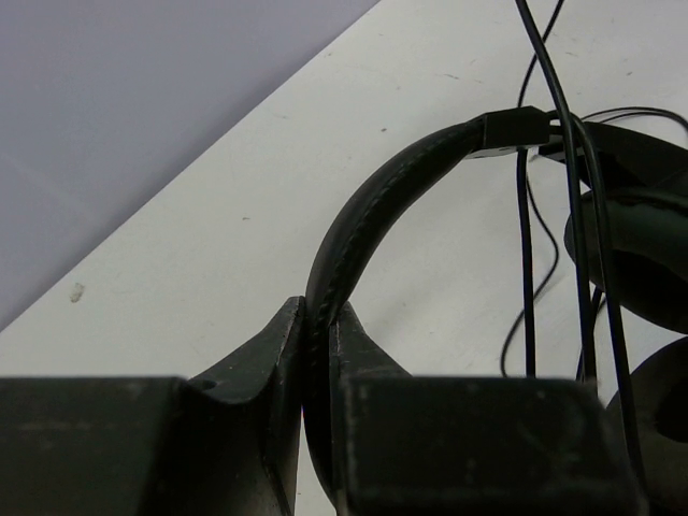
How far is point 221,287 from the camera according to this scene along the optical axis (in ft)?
1.620

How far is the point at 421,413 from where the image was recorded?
0.107 feet

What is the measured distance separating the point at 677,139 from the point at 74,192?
0.694 meters

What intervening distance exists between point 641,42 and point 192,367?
604 millimetres

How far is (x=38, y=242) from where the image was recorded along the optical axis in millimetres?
568

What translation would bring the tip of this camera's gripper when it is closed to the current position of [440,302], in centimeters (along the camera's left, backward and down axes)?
(-10.3, -24.5, 2.1)

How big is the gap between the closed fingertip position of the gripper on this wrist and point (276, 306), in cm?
31.2

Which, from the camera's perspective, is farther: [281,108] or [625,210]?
[281,108]

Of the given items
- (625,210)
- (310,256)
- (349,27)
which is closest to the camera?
(625,210)

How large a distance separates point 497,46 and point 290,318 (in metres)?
0.548

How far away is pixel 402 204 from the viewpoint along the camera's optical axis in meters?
0.124

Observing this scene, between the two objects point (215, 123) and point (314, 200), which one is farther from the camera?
point (215, 123)

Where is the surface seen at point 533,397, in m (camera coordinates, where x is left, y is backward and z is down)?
(-0.016, -0.033, 0.011)

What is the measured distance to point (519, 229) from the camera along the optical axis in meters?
0.402

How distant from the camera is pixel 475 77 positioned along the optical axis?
1.700ft

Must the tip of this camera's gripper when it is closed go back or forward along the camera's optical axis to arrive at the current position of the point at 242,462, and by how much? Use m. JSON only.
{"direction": "back", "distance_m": 0.092}

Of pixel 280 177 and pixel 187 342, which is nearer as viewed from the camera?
pixel 187 342

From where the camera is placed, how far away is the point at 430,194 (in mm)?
457

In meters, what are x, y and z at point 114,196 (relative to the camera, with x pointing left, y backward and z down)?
(0.317, -0.599, -0.094)

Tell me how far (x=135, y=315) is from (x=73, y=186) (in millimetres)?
199

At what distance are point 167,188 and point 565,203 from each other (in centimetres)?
52.1

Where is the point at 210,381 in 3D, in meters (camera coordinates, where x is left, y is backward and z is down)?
(0.023, -0.077, 0.022)

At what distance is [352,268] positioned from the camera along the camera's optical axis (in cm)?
11.9

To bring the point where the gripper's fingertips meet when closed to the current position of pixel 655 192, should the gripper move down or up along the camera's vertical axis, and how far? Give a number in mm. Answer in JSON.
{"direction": "up", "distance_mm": 40}

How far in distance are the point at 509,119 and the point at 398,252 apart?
31.2 cm

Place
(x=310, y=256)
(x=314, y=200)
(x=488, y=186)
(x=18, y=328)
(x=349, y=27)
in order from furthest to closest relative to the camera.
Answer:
(x=349, y=27) > (x=18, y=328) > (x=314, y=200) > (x=310, y=256) > (x=488, y=186)

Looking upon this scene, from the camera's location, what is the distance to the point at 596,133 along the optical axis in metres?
0.141
